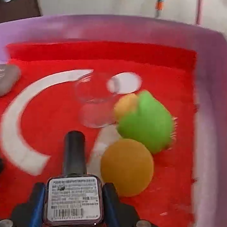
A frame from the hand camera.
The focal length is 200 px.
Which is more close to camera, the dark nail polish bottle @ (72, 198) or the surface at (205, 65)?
The dark nail polish bottle @ (72, 198)
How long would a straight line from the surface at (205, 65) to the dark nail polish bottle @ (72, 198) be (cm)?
Around 18.7 cm
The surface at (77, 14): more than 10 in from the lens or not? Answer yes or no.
No
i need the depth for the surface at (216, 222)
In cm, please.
Around 10.6 cm
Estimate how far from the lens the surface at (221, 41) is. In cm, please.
Around 16.8 cm
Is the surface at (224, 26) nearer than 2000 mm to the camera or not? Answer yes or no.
Yes
